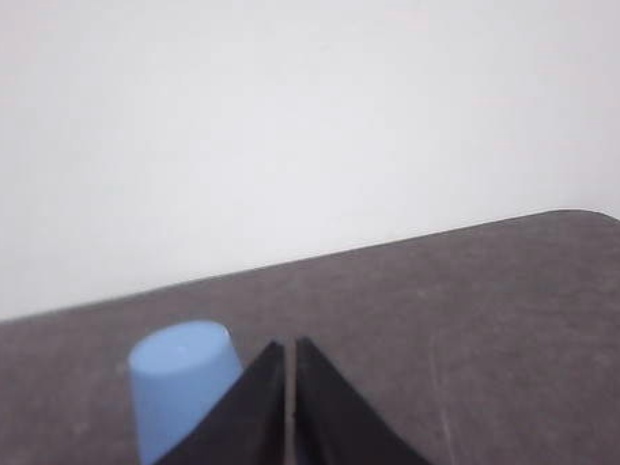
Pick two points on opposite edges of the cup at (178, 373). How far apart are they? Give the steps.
Actual size ≈ 6.6 cm
Edges: (134, 413), (227, 331)
Size in the image = √((227 − 134)² + (413 − 331)²) = 124 px
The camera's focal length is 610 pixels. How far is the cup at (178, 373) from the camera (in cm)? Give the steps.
Distance = focal length × actual size ÷ size in the image = 610 × 6.6 ÷ 124 = 32.5 cm
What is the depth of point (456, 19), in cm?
68.3
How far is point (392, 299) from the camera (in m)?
0.608
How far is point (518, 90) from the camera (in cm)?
71.0
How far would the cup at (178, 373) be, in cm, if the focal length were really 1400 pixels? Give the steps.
Distance = focal length × actual size ÷ size in the image = 1400 × 6.6 ÷ 124 = 74.5 cm
